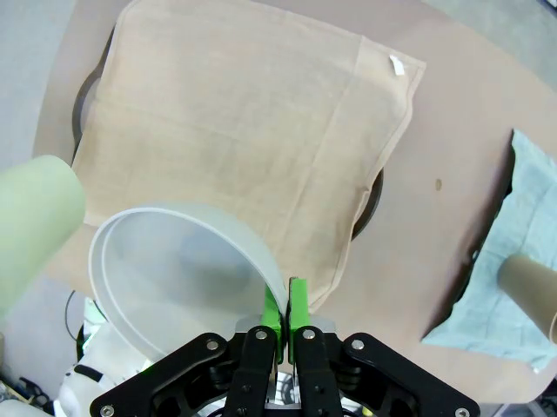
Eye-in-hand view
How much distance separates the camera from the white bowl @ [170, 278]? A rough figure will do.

17 centimetres.

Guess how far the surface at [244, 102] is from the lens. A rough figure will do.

37 centimetres.

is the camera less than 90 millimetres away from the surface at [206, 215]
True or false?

False.

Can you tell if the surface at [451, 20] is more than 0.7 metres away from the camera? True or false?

False.

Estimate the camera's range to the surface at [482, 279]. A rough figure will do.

42 centimetres.

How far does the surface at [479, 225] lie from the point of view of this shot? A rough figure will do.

41 centimetres.

